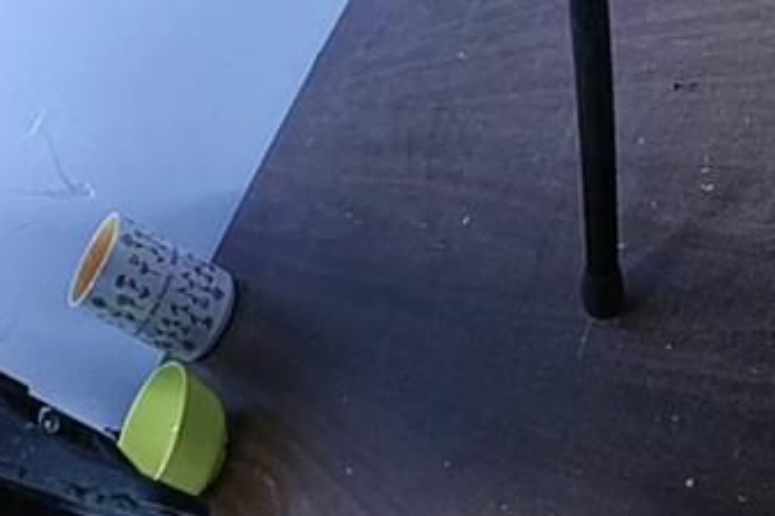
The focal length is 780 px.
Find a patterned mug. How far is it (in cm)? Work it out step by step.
Location: (150, 287)
Edge pixels: (131, 336), (176, 248)
Apparent size = √((176 - 131)² + (336 - 248)²) = 99 px
Real size ≈ 8.1 cm
Depth = focal length · real size / apparent size = 780 · 8.1 / 99 = 63.8 cm
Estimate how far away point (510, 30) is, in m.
0.511
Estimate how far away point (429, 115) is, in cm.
53.8
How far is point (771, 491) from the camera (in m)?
0.223
